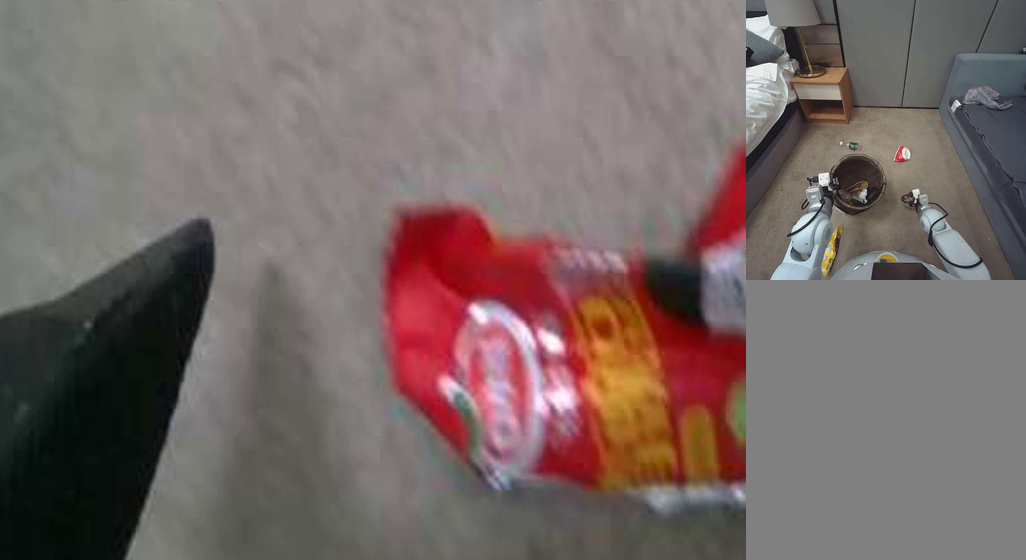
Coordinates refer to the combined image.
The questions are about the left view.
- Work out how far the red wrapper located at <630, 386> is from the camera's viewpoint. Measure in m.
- Somewhere near 0.117 metres.
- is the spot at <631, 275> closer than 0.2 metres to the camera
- yes
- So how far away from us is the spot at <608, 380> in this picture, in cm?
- Somewhere near 11.8 centimetres.
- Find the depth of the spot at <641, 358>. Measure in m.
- Around 0.118 metres.
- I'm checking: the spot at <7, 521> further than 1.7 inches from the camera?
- yes
